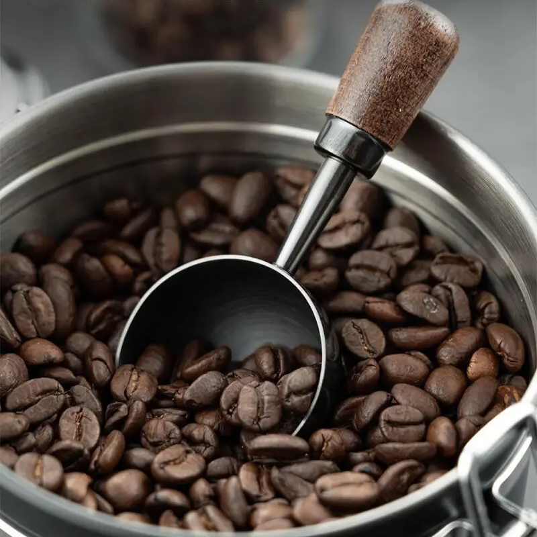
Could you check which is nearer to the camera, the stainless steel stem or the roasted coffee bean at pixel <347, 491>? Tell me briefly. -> It looks like the roasted coffee bean is nearer.
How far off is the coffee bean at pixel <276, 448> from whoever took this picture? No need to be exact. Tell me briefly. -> That's 24 cm.
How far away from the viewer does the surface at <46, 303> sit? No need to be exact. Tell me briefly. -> 27 cm from the camera.
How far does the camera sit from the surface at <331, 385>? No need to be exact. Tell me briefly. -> Looks like 26 cm.
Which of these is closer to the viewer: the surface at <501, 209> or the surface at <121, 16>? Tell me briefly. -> I'd say the surface at <501, 209>.
